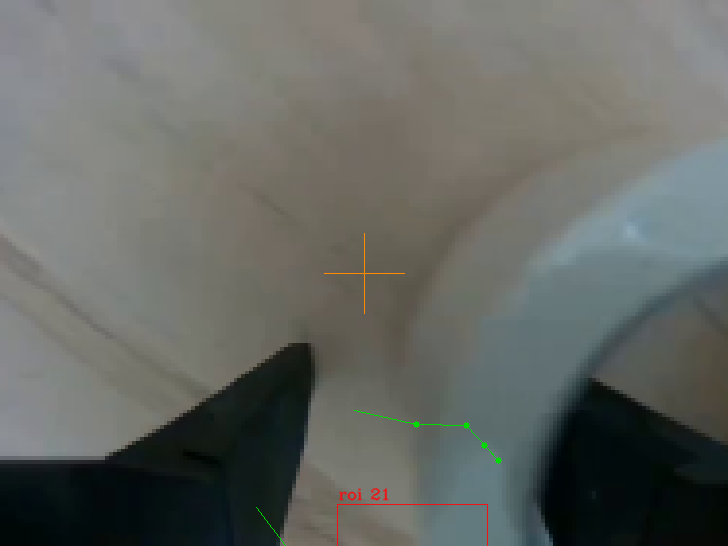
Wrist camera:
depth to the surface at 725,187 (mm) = 70
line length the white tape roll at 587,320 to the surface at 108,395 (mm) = 100
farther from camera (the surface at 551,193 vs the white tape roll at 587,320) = surface at 551,193
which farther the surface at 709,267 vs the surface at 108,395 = surface at 108,395
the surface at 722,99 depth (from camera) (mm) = 103
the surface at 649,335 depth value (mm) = 115
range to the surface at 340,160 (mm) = 101
